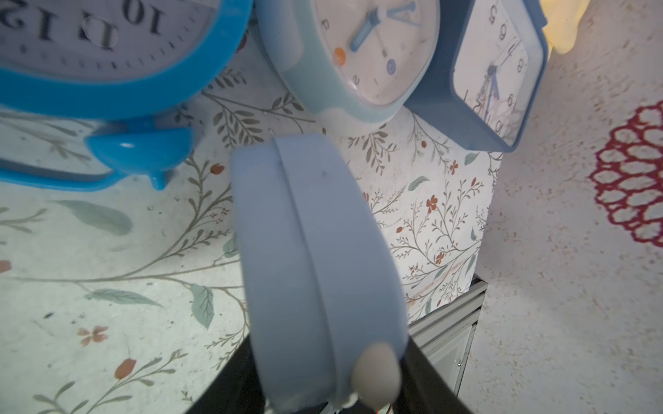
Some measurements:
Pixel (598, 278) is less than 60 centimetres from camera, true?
yes
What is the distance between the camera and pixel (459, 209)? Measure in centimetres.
28.0
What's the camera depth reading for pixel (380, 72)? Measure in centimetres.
13.2
